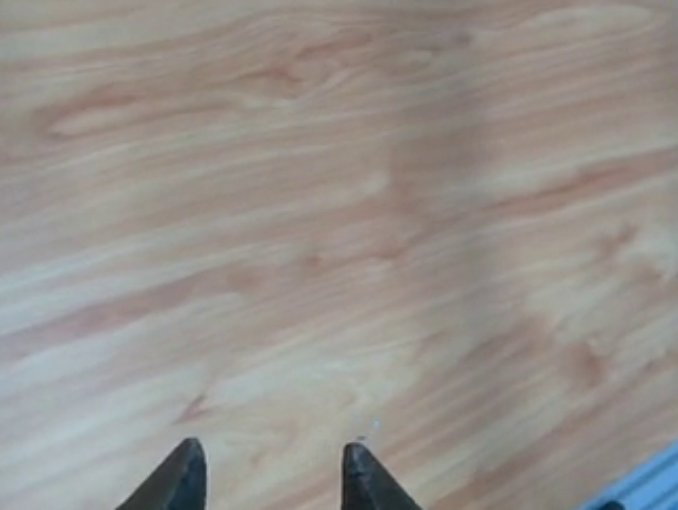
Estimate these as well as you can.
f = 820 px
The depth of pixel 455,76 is 548 millimeters.
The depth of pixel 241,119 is 446 millimeters.
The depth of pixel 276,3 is 457 millimeters.
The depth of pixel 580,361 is 652 millimeters.
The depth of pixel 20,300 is 371 millimeters.
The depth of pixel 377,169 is 509 millimeters.
